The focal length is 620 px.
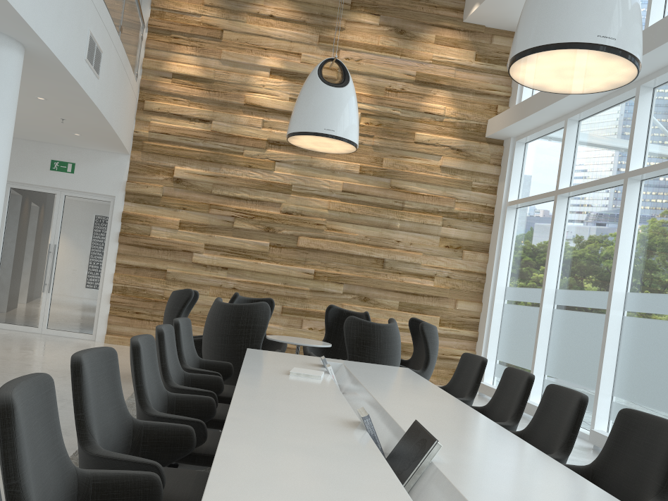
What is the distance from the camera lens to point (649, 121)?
24.3ft

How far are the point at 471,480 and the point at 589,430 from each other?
19.7ft

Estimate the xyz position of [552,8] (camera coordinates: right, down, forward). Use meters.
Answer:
(1.42, -1.57, 4.14)

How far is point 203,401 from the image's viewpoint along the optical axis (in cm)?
372

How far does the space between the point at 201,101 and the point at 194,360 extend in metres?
6.33

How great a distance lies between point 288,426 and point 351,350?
342 cm

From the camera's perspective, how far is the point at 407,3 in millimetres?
10787

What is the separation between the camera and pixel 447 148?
10.7 meters

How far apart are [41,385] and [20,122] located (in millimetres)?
8093

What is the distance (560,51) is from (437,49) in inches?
275

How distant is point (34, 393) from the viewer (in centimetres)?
193

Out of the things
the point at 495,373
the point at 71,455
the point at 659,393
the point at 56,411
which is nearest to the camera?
the point at 56,411

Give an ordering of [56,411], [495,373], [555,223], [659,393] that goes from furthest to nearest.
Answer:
[495,373], [555,223], [659,393], [56,411]

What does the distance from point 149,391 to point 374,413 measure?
1.28m

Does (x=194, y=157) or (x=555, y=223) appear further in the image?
(x=194, y=157)

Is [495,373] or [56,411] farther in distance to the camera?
[495,373]

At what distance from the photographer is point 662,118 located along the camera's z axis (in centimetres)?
715

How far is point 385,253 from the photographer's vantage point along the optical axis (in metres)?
10.5

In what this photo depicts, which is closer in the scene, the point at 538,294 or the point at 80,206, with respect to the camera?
the point at 538,294

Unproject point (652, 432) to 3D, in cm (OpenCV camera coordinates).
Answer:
(154, 88, 297)

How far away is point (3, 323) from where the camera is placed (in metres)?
10.2

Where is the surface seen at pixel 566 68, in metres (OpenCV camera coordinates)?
(1.60, -1.24, 4.36)

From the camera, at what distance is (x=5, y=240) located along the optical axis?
1026 centimetres
